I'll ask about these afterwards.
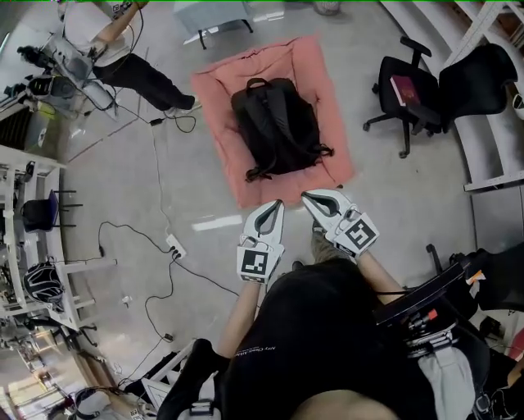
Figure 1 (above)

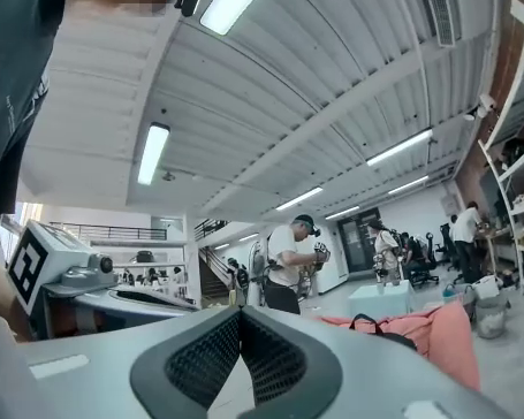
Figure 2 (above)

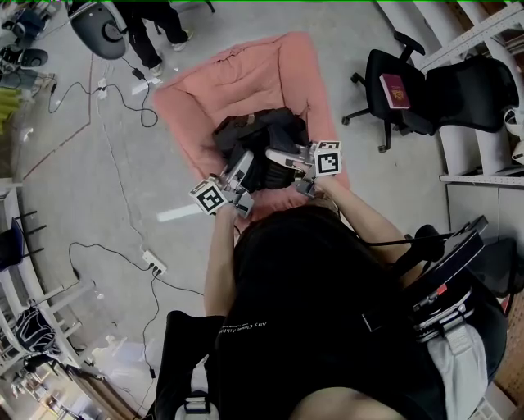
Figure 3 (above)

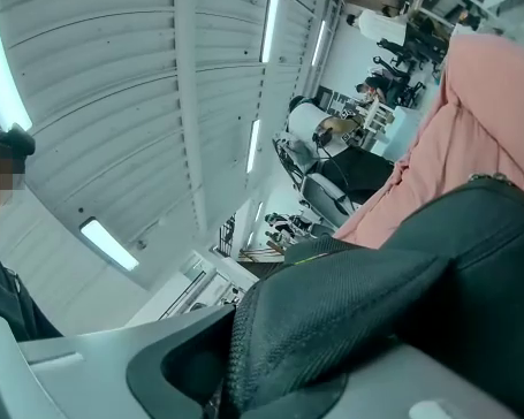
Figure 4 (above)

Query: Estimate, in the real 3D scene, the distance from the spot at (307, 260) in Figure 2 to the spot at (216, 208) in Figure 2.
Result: 3.59 meters
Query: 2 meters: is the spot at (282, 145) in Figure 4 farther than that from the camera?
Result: no
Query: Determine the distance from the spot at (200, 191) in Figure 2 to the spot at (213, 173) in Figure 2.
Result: 0.76 meters
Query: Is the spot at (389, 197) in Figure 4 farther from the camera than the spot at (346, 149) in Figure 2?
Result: no
